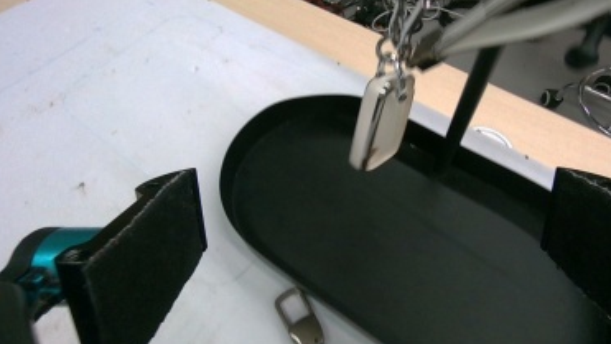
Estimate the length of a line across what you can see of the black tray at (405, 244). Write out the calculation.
Physical size ≈ 15.2 cm
Edge pixels: (385, 343), (478, 157)
Apparent size = √((478 - 385)² + (343 - 157)²) = 208 px
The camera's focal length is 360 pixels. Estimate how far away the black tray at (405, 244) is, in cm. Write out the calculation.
Distance from the camera = focal length × physical size / apparent size = 360 × 15.2 / 208 = 26.3 cm
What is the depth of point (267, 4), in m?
0.461
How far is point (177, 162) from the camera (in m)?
0.313
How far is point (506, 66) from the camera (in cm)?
126.6
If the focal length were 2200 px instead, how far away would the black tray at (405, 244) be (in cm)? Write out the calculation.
Distance from the camera = focal length × physical size / apparent size = 2200 × 15.2 / 208 = 160.8 cm
